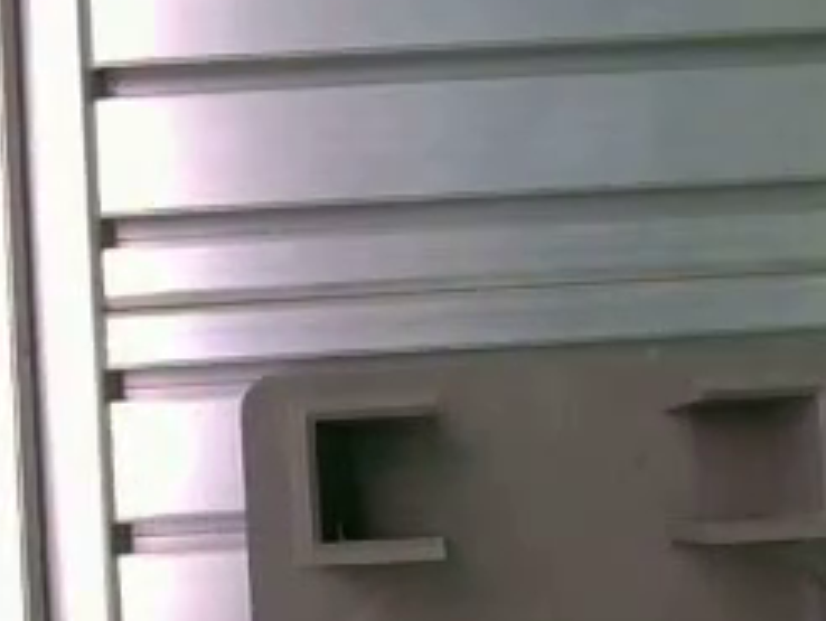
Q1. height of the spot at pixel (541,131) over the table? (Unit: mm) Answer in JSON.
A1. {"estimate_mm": 0}

